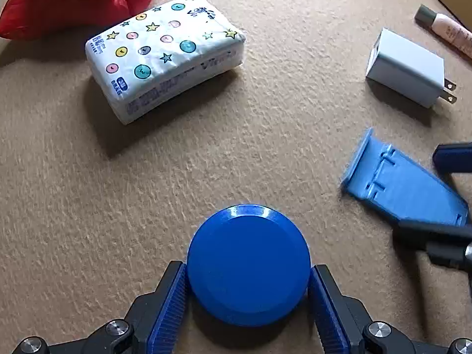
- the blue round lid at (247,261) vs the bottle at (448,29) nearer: the blue round lid
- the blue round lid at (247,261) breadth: 4.6 centimetres
